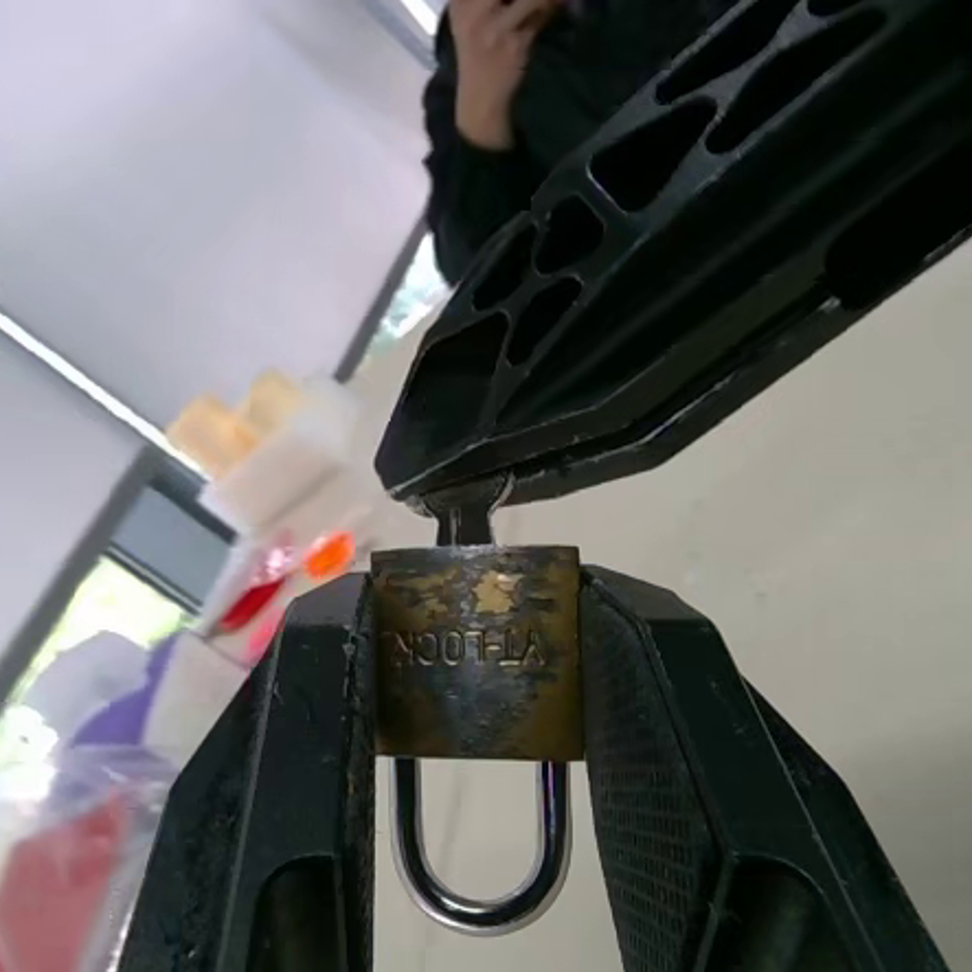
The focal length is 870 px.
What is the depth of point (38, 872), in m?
0.376
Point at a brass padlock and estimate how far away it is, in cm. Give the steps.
Position in the image: (475, 619)
Edge pixels: (474, 546), (480, 757)
Span in the image = √((480 − 474)² + (757 − 546)²) = 211 px
Real span ≈ 2.3 cm
Distance from the camera = focal length × real span / span in the image = 870 × 2.3 / 211 = 9.5 cm
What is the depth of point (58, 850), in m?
0.374
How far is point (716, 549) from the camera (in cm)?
26.8
